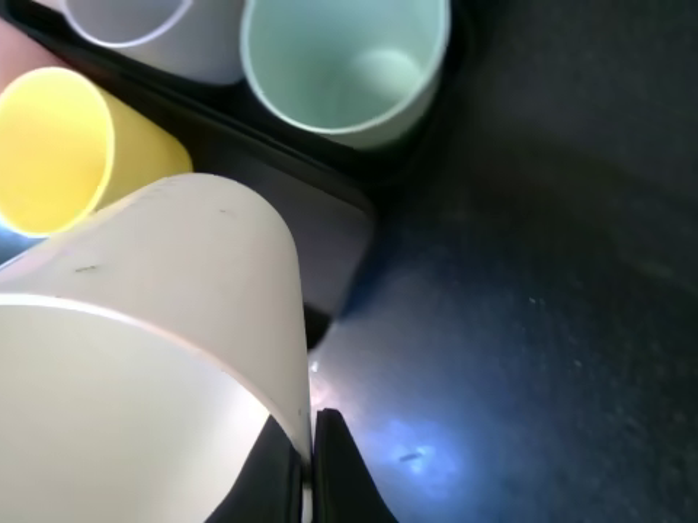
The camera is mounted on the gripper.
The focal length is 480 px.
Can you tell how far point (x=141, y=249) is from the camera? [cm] Roughly 8.1 centimetres.
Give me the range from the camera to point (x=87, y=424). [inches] Roughly 4.3 inches.
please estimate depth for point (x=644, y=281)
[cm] Roughly 23.8 centimetres.
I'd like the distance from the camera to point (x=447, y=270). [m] Roughly 0.254 metres.
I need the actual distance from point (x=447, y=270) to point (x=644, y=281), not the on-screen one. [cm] Roughly 9.0 centimetres.
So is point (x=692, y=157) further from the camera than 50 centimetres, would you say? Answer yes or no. No.
